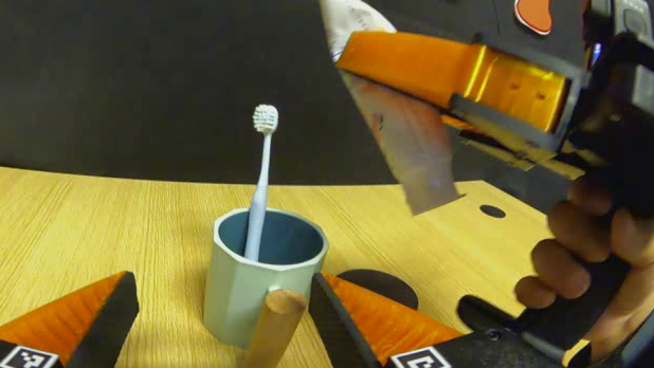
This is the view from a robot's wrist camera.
distance from camera to the point at (x=221, y=79)? 405 mm
Check whether the distance from the camera to the point at (x=95, y=59) is below 600 mm. Answer yes or no. yes
Does the gap between the lens and the point at (x=104, y=212) exceed 170 mm? Answer yes or no. yes
Tell me the distance from the camera to the point at (x=356, y=293). 145 mm
Guess how far the point at (x=271, y=81) is from the lens. 433 mm
